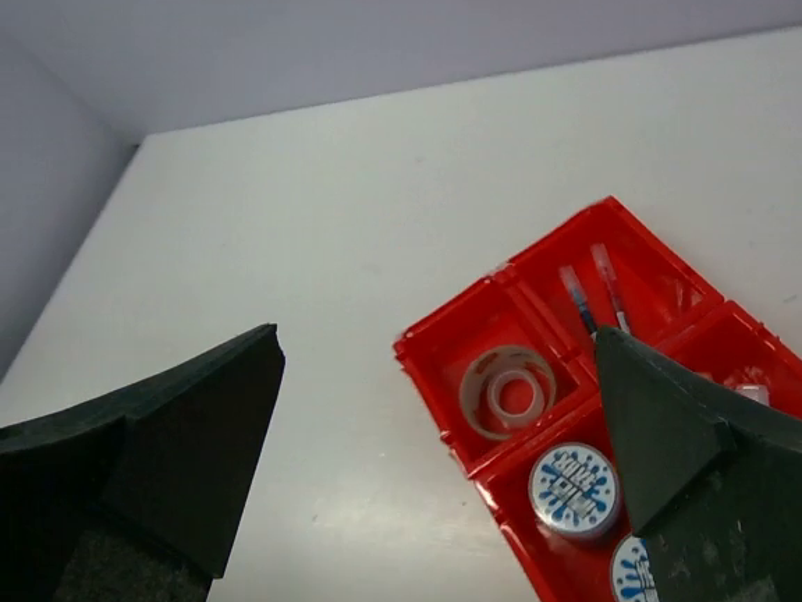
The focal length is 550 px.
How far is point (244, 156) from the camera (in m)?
0.847
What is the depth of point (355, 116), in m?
0.811
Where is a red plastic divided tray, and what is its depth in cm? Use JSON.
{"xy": [521, 305], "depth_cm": 46.7}
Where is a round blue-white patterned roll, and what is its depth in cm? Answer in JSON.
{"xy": [574, 484], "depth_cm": 38.4}
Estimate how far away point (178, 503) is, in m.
0.096
